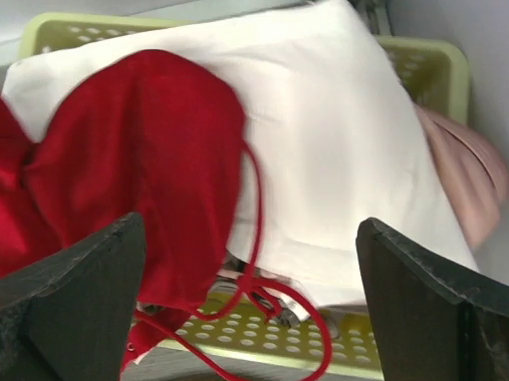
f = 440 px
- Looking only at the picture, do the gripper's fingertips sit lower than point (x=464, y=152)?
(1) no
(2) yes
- (2)
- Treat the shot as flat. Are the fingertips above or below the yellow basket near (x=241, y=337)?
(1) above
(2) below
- (1)
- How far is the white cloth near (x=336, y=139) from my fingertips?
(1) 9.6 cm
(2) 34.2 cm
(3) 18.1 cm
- (1)
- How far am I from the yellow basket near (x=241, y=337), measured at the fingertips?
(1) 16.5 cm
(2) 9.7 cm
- (1)
